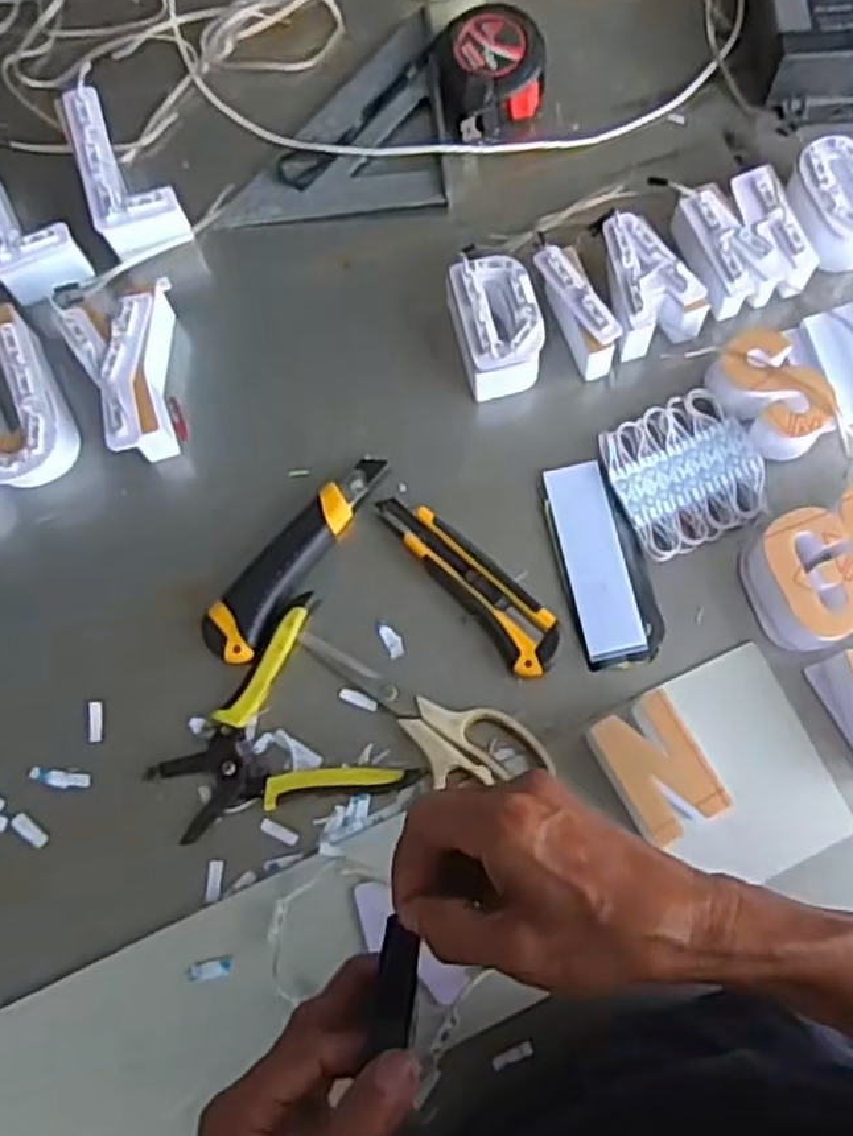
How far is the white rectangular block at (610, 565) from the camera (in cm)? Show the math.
Endpoints: (567, 465), (631, 664)
True size: about 14.1 cm
Size in pixels = sqrt((631 - 567)^2 + (664 - 465)^2) = 209 px
Focal length: about 960 px
Distance = focal length * true size / size in pixels = 960 * 14.1 / 209 = 64.8 cm
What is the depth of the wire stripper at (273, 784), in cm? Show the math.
Endpoints: (307, 605), (183, 844)
True size: about 17.3 cm
Size in pixels = sqrt((307 - 183)^2 + (844 - 605)^2) = 269 px
Distance = focal length * true size / size in pixels = 960 * 17.3 / 269 = 61.7 cm
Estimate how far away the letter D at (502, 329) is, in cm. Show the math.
Endpoints: (482, 255), (516, 395)
True size: about 10.1 cm
Size in pixels = sqrt((516 - 482)^2 + (395 - 255)^2) = 144 px
Distance = focal length * true size / size in pixels = 960 * 10.1 / 144 = 67.3 cm
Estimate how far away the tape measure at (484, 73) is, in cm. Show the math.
Endpoints: (491, 2), (491, 143)
True size: about 10.6 cm
Size in pixels = 143 - 2 = 141 px
Distance = focal length * true size / size in pixels = 960 * 10.6 / 141 = 72.2 cm
